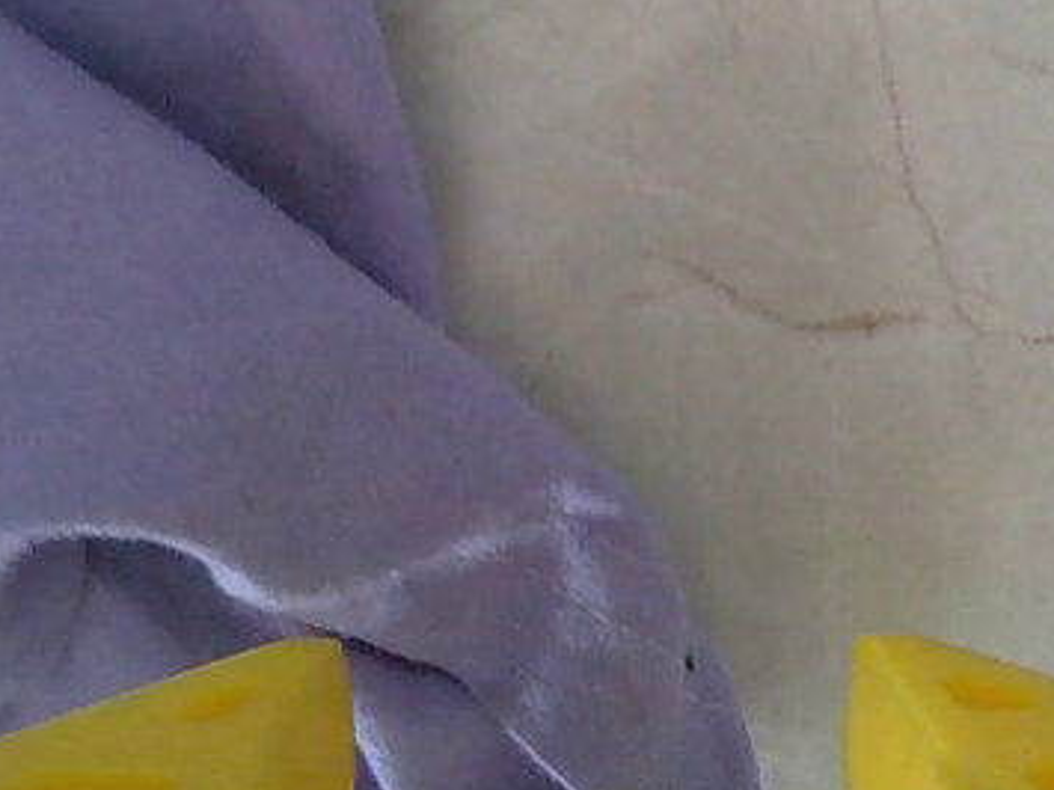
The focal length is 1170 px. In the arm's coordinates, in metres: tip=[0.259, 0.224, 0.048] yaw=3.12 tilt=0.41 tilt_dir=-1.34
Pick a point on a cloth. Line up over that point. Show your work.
Cloth: at (60, 390)
Going straight down, the gripper lands at: (620, 596)
Error right in the picture ~ -0.052 m
Error up in the picture ~ 0.023 m
Picture right, in the arm's axes = (cos(yaw), sin(yaw)) = (cos(3.12), sin(3.12)) = (-1.000, 0.022)
Picture up, in the arm's axes = (-sin(yaw), cos(yaw)) = (-0.022, -1.000)
Move = error right * picture right + error up * picture up = -0.052 * (-1.000, 0.022) + 0.023 * (-0.022, -1.000) = (0.051, -0.024) m
Target = tip + move = (0.259, 0.224) + (0.051, -0.024) = (0.310, 0.200) m
Distance to move = sqrt(0.051**2 + (-0.024)**2) = 0.056 m
Lined up before moving (within 0.02 m)? 0.056 >= 0.02, so no
